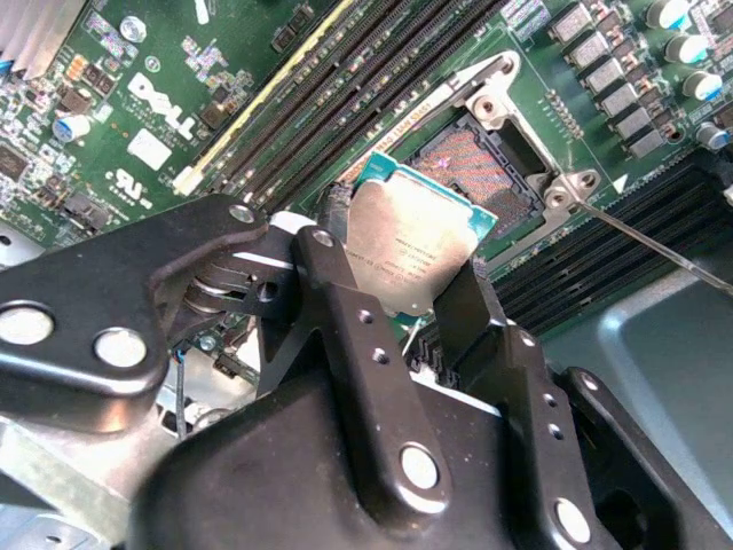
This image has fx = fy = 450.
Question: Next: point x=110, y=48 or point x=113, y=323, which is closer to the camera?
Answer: point x=113, y=323

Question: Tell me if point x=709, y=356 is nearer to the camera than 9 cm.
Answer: nope

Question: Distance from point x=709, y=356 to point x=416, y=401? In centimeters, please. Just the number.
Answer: 15.6

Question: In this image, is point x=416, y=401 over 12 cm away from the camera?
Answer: nope

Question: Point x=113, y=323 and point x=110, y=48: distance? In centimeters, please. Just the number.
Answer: 13.2

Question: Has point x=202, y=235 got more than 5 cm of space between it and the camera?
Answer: yep

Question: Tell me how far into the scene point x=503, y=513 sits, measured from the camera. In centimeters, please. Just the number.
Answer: 7.0

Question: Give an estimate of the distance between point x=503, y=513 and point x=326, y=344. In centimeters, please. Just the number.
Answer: 3.9

